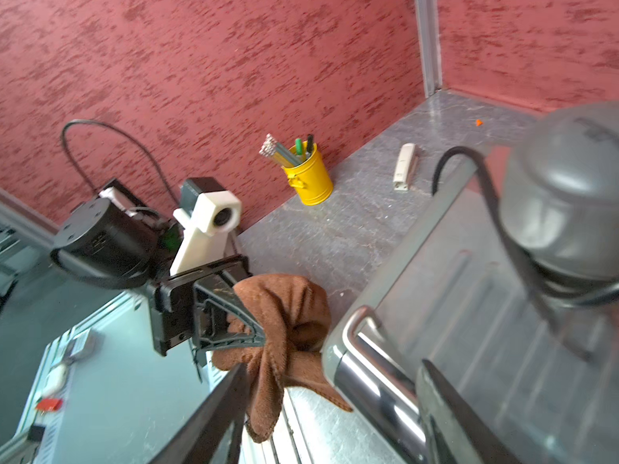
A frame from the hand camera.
Of the dome at (611, 189) and the cloth at (282, 325), which is a longer way from the camera? -> the cloth
Please report the distance between the lens and the polished metal rail at (376, 366). Report lengths in centimeters. -> 12.5 cm
Roughly how far is the dome at (611, 189) from the cloth at (282, 325) in the actual scene, in centimeters? -> 20.1 cm
Pixel (271, 386) and pixel (558, 366): which one is nearer to the camera? -> pixel (558, 366)
I want to know how far pixel (506, 418) is from the camera. Report lengths in centimeters. -> 10.6 cm
Depth of pixel (160, 118) from the viewer, in centimeters? -> 59.0 cm
How much distance lies between pixel (325, 217) and the polished metal rail at (376, 366), point to point, in centimeters? -> 51.9 cm
What is the direct line distance between pixel (160, 118) and pixel (80, 257), in centimeters? -> 43.0 cm
